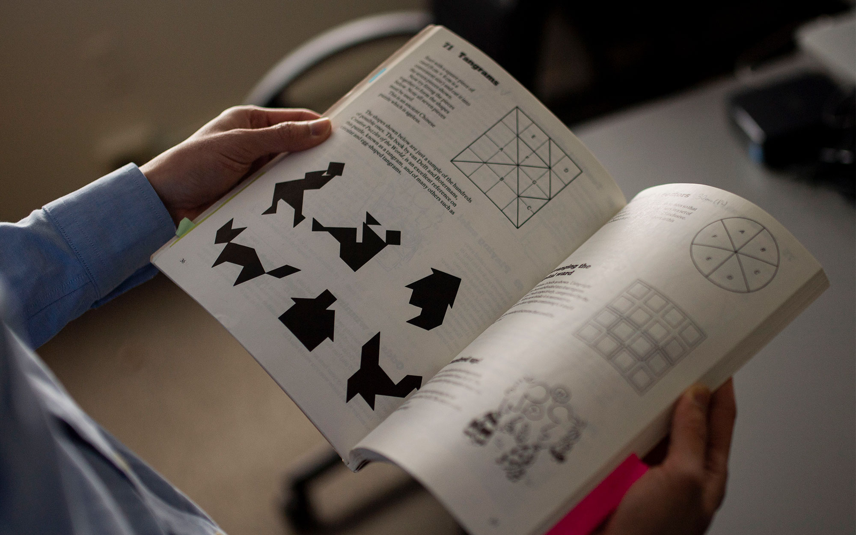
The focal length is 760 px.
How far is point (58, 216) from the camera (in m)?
0.448
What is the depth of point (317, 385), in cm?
39.3
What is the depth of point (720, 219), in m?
0.393
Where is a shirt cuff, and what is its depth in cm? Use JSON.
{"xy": [113, 225], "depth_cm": 46.1}
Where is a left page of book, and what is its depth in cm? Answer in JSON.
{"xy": [395, 235], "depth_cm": 42.4}
